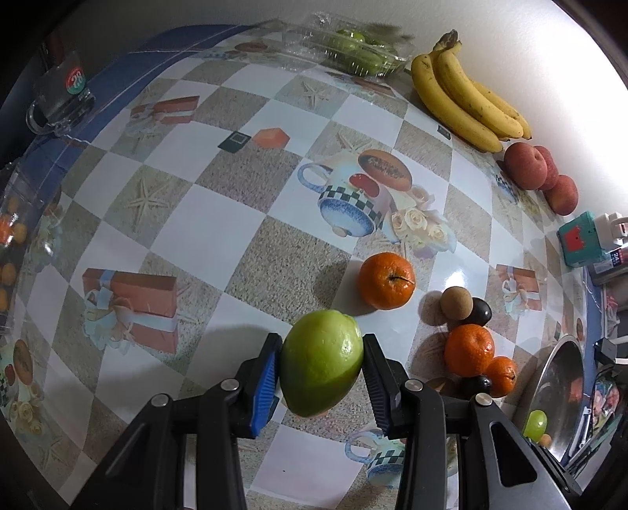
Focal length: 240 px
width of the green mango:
3.7 cm
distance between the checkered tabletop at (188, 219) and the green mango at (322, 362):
13.4 cm
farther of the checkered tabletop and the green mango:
The checkered tabletop
